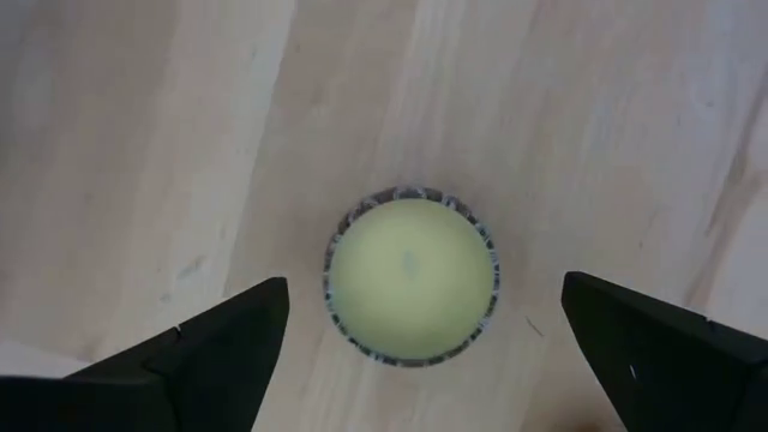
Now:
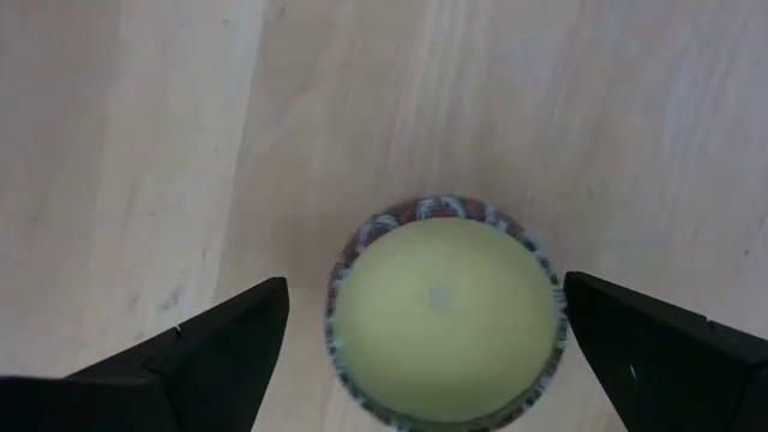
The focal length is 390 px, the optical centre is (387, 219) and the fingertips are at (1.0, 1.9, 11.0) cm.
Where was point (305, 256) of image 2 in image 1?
[303, 235]
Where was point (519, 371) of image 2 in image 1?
[466, 315]
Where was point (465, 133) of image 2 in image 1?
[432, 140]
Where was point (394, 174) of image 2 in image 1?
[376, 170]
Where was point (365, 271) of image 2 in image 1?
[354, 237]
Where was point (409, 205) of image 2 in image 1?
[387, 192]
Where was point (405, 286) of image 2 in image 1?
[379, 248]
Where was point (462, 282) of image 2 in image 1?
[426, 247]
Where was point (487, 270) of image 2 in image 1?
[439, 237]
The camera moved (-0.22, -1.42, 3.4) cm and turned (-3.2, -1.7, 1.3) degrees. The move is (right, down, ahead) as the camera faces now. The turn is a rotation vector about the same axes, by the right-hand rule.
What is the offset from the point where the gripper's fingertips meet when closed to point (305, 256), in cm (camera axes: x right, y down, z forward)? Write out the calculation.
Match in image 1: (303, 235)
Lens distortion: small
Without the rotation = (303, 235) rotated by (3.2, 1.7, -1.3) degrees = (315, 215)
Parallax in y = 215 − 256 = -41 px
Pixels from centre = 215 − 219 = -4 px
Depth = (focal length × move down − pixels from centre × move ahead) / parallax = (390 × (-1.42) − (-4) × 3.4) / (-41) = (-553.8 − (-13.6)) / (-41) = -540.2 / (-41) = 13.2 cm
Right of the camera = (x − centre x) × depth / focal length = (305 − 387) × 13.2 / 390 = -2.8 cm
Down from the camera = (y − centre y) × depth / focal length = (256 − 219) × 13.2 / 390 = 1.3 cm
From the fingertips = (right, down, depth) − fingertips = (-2.8, 1.3, 13.2) − (1.0, 1.9, 11.0) = (-3.8, -0.6, 2.2) cm
Between the fingers? no
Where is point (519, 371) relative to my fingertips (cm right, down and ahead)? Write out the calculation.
Match in image 1: (466, 315)
Lens distortion: small
Without the rotation = (466, 315) rotated by (3.2, 1.7, -1.3) degrees = (479, 291)
Parallax in y = 291 − 371 = -80 px
Pixels from centre = 291 − 219 = 72 px
Depth = (focal length × move down − pixels from centre × move ahead) / parallax = (390 × (-1.42) − 72 × 3.4) / (-80) = (-553.8 − 244.8) / (-80) = -798.6 / (-80) = 10.0 cm
Right of the camera = (x − centre x) × depth / focal length = (519 − 387) × 10.0 / 390 = 3.4 cm
Down from the camera = (y − centre y) × depth / focal length = (371 − 219) × 10.0 / 390 = 3.9 cm
From the fingertips = (right, down, depth) − fingertips = (3.4, 3.9, 10.0) − (1.0, 1.9, 11.0) = (2.4, 2.0, -1.0) cm
Between the fingers? maybe
